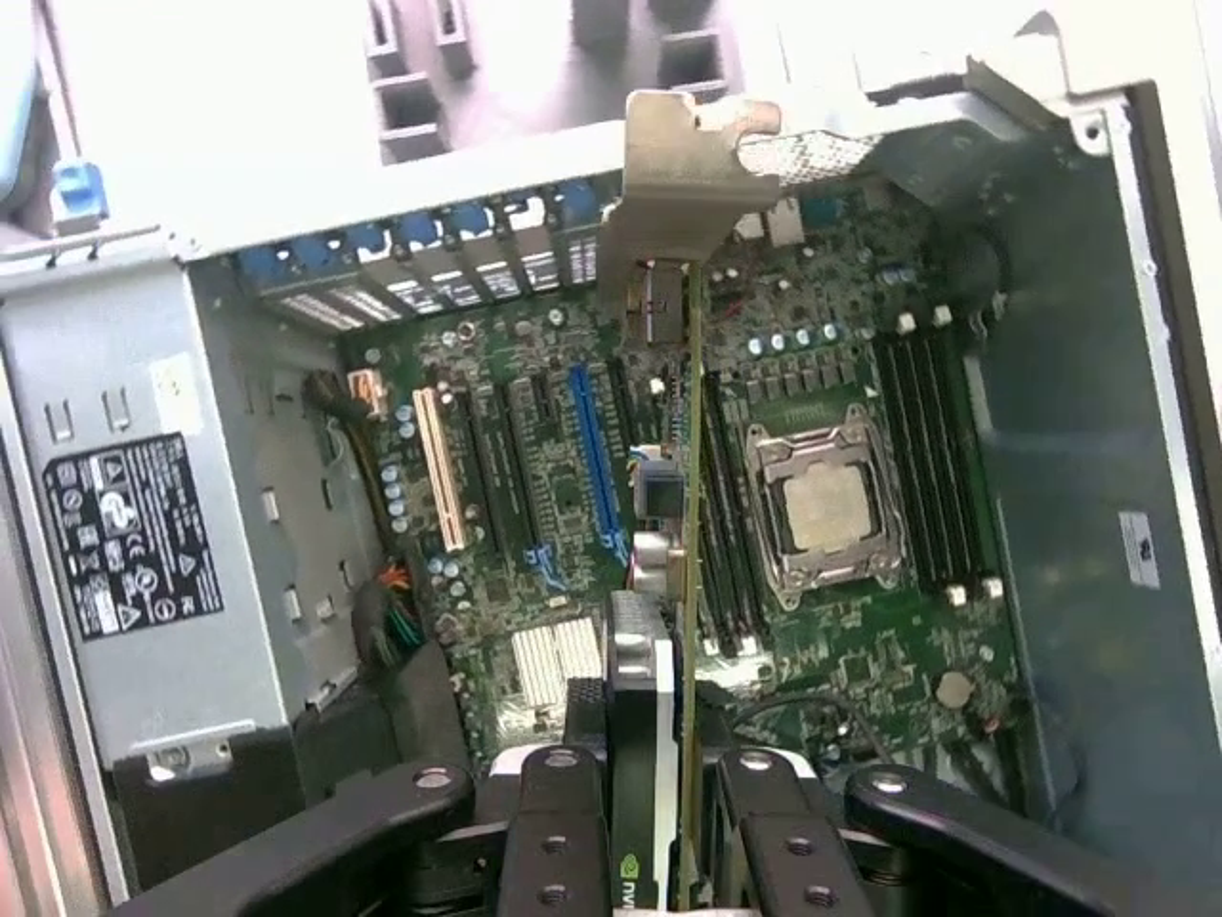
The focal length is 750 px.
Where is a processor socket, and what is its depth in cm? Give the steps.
Pixel: (825, 507)
Edges: (810, 431), (839, 581)
Apparent size = √((839 − 810)² + (581 − 431)²) = 153 px
Physical size ≈ 8.3 cm
Depth = focal length × physical size / apparent size = 750 × 8.3 / 153 = 40.7 cm
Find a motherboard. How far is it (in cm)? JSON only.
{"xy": [850, 581], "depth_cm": 41.2}
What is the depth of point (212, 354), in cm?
26.4
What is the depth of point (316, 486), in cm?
33.5
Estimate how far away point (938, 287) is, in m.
0.407
